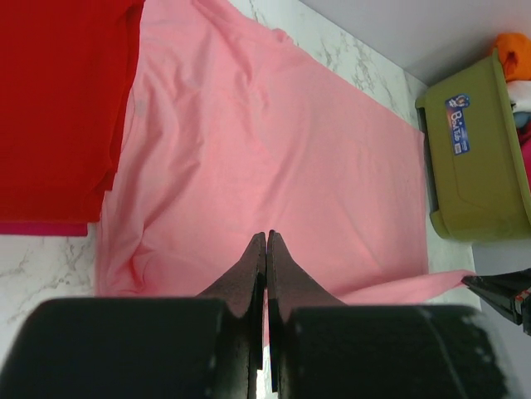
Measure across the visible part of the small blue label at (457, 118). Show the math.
Real span ≈ 12.1 cm
Edges: (457, 95), (457, 155)
Span in pixels = 155 - 95 = 60 px
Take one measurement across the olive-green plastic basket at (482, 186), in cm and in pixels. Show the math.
Real span ≈ 33.3 cm
Edges: (462, 71), (485, 240)
Span in pixels = √((485 - 462)² + (240 - 71)²) = 171 px
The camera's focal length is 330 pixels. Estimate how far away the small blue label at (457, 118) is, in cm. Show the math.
Distance from the camera = focal length · real span / span in pixels = 330 · 12.1 / 60 = 66.5 cm
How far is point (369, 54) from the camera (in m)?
0.65
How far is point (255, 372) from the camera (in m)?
0.06
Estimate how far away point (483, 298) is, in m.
0.49
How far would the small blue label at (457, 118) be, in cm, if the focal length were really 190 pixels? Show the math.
Distance from the camera = focal length · real span / span in pixels = 190 · 12.1 / 60 = 38.3 cm
